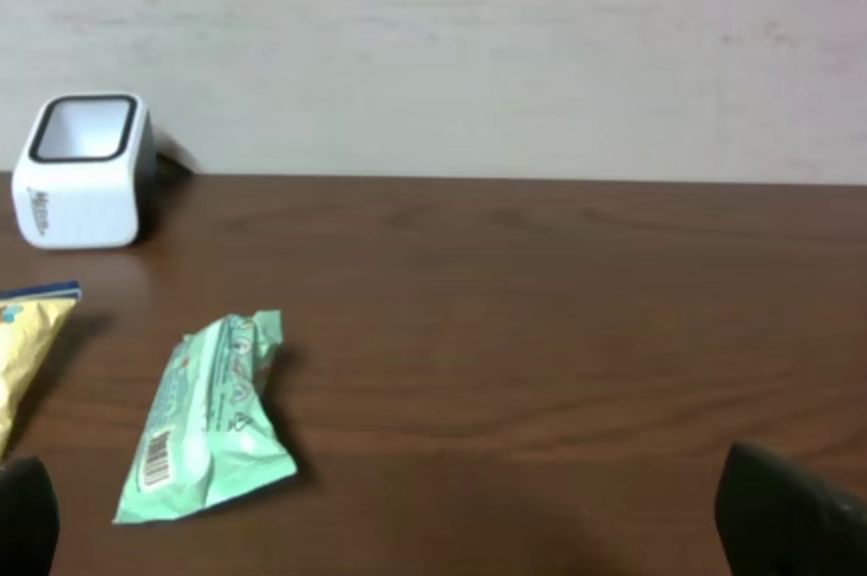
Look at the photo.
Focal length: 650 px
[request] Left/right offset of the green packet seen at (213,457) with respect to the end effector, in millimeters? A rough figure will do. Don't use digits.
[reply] left seventy millimetres
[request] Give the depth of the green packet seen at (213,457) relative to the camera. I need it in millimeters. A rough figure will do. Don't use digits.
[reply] two hundred seventy-nine millimetres
